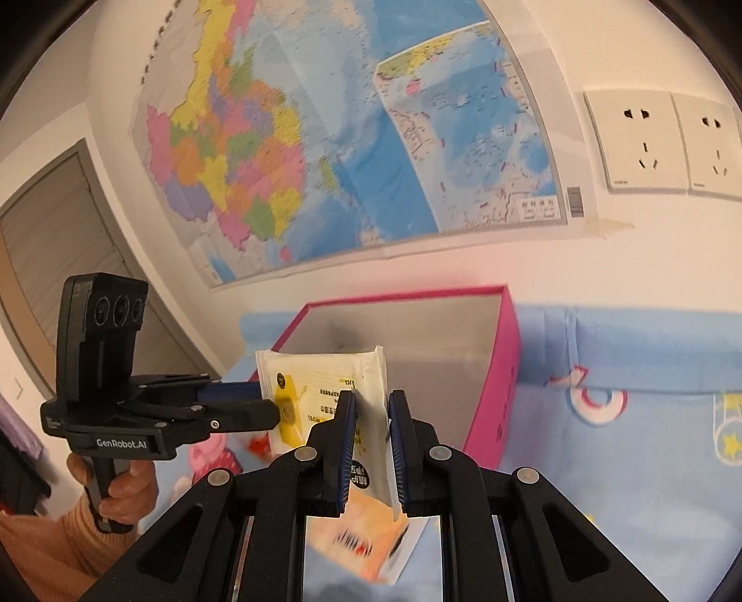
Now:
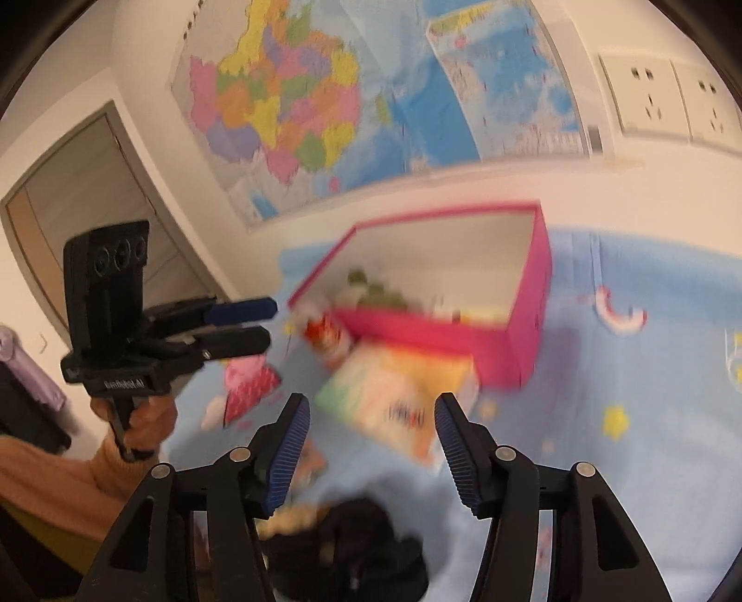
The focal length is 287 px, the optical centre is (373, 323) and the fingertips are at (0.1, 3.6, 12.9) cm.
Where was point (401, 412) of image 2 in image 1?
[349, 542]
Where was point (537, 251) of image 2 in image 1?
[504, 338]
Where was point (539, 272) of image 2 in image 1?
[507, 362]
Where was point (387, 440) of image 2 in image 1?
[337, 560]
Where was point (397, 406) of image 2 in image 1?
[345, 536]
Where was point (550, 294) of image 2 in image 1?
[518, 382]
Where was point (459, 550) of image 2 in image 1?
out of view
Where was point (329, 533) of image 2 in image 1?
out of view
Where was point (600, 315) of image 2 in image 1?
[574, 403]
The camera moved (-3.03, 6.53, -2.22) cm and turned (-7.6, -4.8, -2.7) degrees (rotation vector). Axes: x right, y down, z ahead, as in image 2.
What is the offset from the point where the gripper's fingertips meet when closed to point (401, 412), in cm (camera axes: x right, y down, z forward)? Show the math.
In image 1: (349, 542)
Lens distortion: too large to triangulate
Depth ~ 20.1 cm
Right of the camera ~ 2.1 cm
Down from the camera ~ 6.5 cm
From the fingertips = (right, down, depth) - fingertips = (2.1, 6.5, 20.1) - (0.1, 3.6, 12.9) = (2.0, 2.9, 7.2) cm
Between the fingers? no
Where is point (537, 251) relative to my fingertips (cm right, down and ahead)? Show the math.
In image 1: (504, 338)
Lens distortion: too large to triangulate
Depth ~ 21.6 cm
Right of the camera ~ 14.4 cm
Down from the camera ~ -6.4 cm
From the fingertips = (right, down, depth) - fingertips = (14.4, -6.4, 21.6) - (0.1, 3.6, 12.9) = (14.3, -10.0, 8.7) cm
Between the fingers? no
